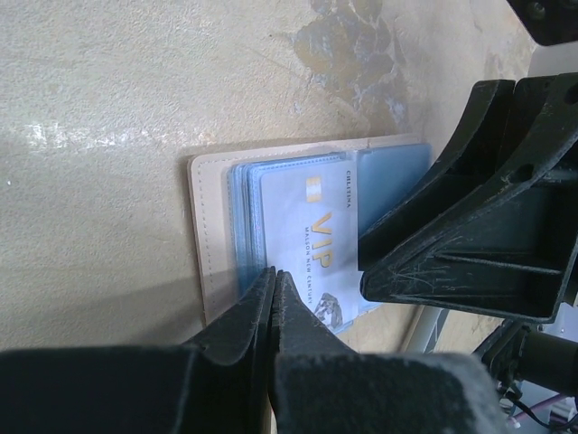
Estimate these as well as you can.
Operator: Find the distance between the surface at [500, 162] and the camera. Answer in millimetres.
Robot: 178 mm
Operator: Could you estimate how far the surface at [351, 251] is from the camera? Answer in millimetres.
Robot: 182 mm
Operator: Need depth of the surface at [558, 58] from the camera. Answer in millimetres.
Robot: 168 mm
